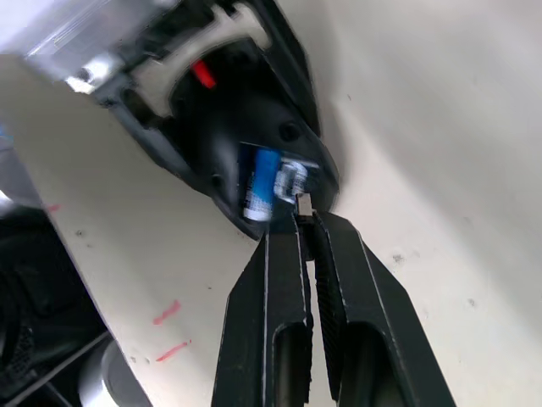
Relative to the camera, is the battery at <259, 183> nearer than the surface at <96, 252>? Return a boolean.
True
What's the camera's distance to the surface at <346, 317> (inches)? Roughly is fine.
About 2 inches
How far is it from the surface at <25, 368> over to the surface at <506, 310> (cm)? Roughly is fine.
About 38 centimeters
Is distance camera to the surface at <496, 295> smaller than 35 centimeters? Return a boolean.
True
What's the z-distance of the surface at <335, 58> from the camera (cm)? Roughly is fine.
About 17 centimeters
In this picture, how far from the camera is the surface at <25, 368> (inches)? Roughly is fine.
About 12 inches
